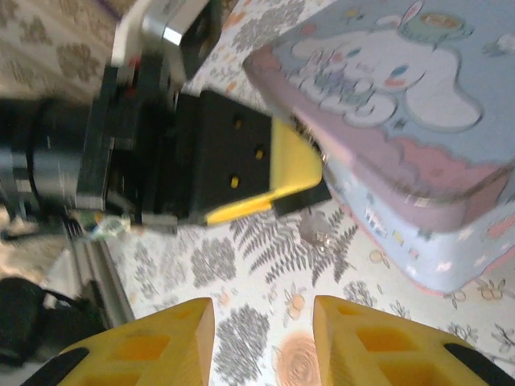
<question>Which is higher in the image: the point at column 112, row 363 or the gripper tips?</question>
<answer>The gripper tips.</answer>
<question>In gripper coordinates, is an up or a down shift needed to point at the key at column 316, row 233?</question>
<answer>Down.</answer>
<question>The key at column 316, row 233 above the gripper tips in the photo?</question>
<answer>Yes.</answer>
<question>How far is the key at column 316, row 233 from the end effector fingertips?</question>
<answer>162 mm.</answer>
